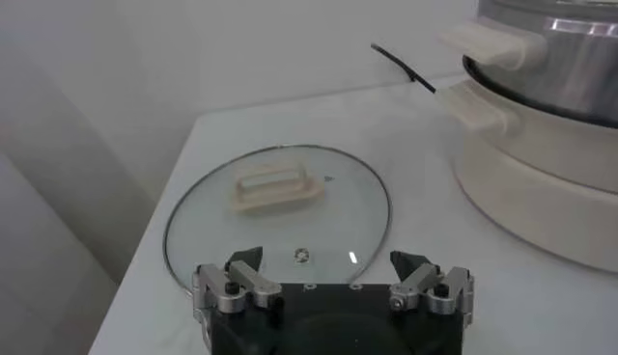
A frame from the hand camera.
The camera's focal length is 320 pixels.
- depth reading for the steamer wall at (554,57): 227 mm
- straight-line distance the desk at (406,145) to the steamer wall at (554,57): 258 mm
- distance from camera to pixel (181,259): 358 mm
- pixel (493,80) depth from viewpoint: 286 mm
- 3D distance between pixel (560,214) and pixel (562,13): 162 mm
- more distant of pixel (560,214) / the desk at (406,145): The desk at (406,145)
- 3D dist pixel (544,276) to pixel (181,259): 368 mm
